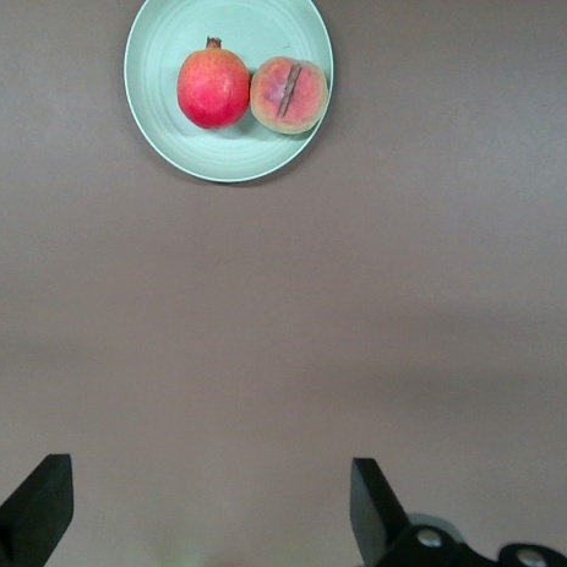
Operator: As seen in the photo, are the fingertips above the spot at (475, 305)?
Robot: No
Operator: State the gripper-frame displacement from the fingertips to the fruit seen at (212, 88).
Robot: Left 2.1 centimeters / up 23.0 centimeters / forward 34.1 centimeters
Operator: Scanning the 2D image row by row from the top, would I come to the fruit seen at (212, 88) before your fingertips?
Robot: Yes
